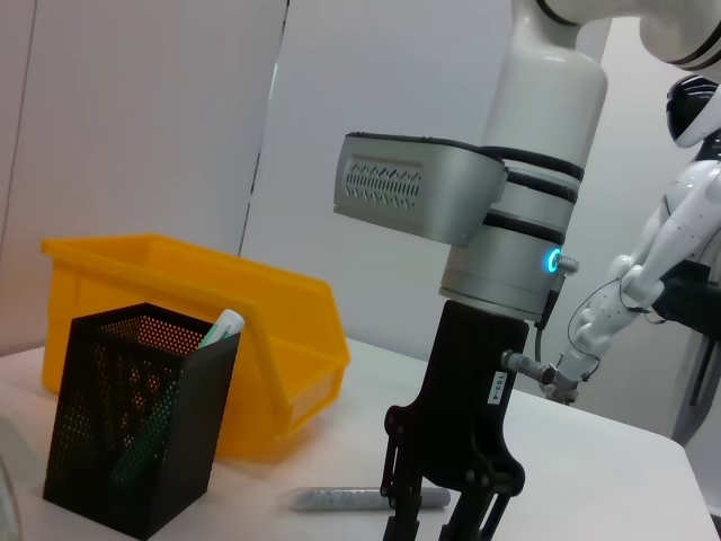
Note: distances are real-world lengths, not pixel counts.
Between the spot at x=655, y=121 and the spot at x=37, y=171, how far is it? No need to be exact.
2195 mm
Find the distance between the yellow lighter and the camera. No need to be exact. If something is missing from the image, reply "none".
none
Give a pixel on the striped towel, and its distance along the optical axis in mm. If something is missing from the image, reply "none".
none
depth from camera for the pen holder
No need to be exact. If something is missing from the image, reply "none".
378 mm
